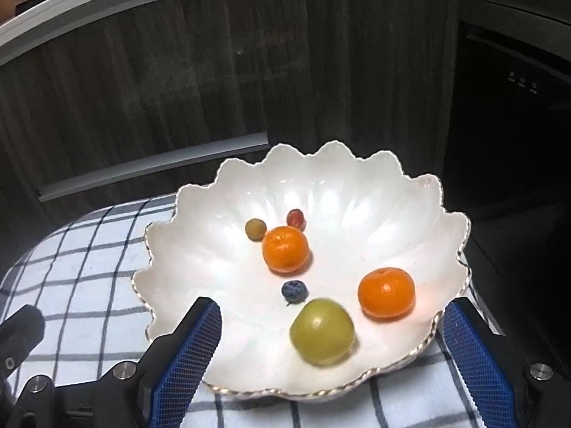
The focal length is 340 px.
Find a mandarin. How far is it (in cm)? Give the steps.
Pixel: (387, 288)
Edges: (357, 293), (414, 293)
Size in pixels = 414 - 357 = 57 px
Actual size ≈ 4.5 cm
Depth = focal length × actual size / size in pixels = 340 × 4.5 / 57 = 26.8 cm
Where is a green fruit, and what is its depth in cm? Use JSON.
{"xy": [323, 333], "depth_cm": 22.8}
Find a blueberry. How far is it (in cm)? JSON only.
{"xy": [295, 290], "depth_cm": 29.0}
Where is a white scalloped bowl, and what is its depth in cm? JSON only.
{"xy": [372, 216], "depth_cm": 36.2}
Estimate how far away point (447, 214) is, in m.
0.292
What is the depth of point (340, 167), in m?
0.380
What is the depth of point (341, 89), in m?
0.666
